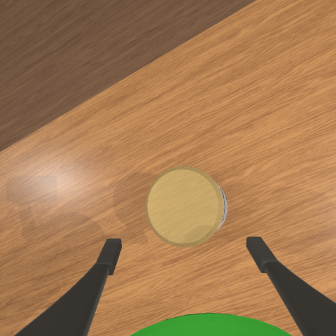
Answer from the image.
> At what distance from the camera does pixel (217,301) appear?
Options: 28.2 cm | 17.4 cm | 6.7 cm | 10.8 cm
28.2 cm
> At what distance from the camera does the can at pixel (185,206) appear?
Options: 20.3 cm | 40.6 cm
20.3 cm
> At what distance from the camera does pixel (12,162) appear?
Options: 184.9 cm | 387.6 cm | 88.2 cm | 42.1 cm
42.1 cm
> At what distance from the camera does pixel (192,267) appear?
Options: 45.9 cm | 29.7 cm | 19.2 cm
29.7 cm
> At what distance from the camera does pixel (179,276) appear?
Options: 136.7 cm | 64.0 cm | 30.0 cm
30.0 cm
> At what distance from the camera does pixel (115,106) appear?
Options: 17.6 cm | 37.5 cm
37.5 cm
